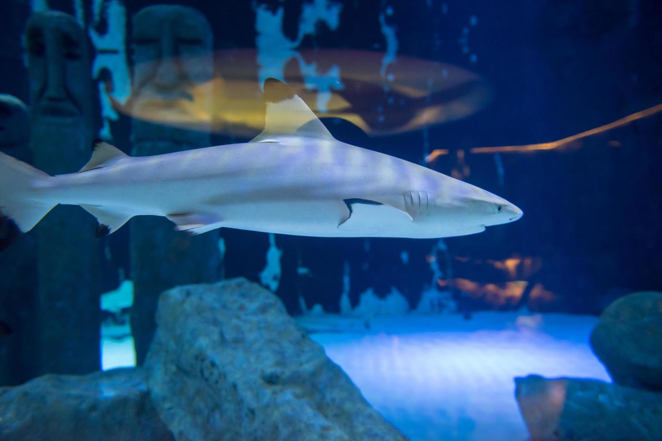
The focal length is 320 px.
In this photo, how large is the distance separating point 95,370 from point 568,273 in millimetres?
7472

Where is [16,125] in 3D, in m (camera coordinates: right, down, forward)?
(-2.97, -0.89, 3.03)

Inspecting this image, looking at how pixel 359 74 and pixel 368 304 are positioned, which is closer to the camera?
pixel 359 74

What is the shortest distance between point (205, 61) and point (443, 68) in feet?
11.8

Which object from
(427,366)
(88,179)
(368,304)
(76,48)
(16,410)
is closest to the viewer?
(88,179)

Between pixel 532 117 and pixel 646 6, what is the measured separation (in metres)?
1.96

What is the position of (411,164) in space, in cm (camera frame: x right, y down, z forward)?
(37, -26, 150)

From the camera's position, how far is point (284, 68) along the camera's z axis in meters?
4.84

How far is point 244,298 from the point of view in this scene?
9.66 feet

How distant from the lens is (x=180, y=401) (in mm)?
2378

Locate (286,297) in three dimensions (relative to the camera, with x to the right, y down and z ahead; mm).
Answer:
(-862, 1480, 6180)

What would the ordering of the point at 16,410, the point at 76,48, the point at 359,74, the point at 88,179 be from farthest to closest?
1. the point at 359,74
2. the point at 76,48
3. the point at 16,410
4. the point at 88,179

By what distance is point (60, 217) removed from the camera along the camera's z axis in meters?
3.45

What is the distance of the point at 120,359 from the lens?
4581 millimetres

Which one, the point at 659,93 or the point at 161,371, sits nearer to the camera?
the point at 161,371

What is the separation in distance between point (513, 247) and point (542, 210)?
2.93 feet

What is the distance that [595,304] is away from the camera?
19.5ft

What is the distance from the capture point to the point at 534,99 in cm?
569

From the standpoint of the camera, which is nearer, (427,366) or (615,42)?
(427,366)

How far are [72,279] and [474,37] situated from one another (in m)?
6.57

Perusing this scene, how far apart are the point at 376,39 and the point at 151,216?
4.16 meters

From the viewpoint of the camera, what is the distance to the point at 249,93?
14.5ft

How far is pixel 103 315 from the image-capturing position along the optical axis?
19.8ft
